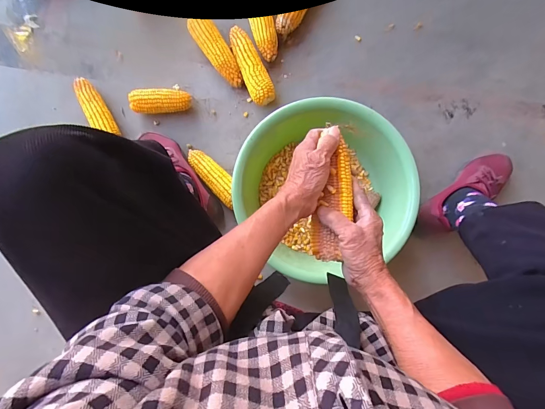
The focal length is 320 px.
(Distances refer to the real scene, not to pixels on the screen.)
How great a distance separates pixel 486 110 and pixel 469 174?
188mm

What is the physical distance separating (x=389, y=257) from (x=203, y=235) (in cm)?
39.2

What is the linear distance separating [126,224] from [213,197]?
420mm

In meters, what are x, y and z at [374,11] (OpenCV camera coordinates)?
(0.236, -0.449, 0.748)

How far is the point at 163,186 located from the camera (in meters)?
0.331

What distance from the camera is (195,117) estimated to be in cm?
75.8

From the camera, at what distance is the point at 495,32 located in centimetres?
74.0

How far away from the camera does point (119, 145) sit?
29.5 cm

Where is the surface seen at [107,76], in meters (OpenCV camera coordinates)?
(-0.391, -0.303, 0.765)

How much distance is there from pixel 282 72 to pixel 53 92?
53.9 cm

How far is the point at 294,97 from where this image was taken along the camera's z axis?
0.755 meters

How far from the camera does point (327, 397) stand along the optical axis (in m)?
0.169

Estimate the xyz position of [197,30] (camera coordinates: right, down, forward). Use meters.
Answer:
(-0.163, -0.380, 0.705)

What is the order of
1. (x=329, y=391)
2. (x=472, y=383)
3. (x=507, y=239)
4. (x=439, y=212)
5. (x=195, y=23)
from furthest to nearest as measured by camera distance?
(x=195, y=23)
(x=439, y=212)
(x=507, y=239)
(x=472, y=383)
(x=329, y=391)

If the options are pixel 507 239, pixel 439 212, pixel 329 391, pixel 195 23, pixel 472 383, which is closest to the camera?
pixel 329 391

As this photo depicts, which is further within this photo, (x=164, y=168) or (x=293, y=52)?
(x=293, y=52)

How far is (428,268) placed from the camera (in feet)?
2.292

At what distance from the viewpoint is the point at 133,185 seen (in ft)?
0.983

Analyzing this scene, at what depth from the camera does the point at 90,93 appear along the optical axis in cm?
71.8

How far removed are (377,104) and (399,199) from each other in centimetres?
24.3

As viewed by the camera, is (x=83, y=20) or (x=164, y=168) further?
(x=83, y=20)

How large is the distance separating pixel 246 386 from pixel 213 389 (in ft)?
0.065
